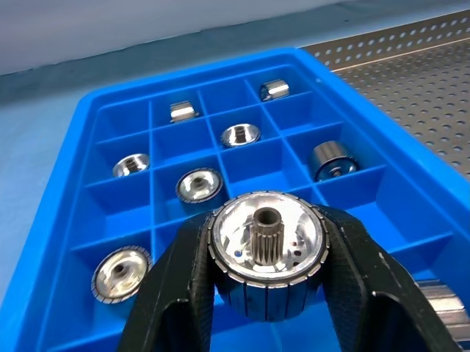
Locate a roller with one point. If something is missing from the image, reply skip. [266, 254]
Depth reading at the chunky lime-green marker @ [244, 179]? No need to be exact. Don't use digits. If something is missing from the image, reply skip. skip
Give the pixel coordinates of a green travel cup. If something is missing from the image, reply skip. skip
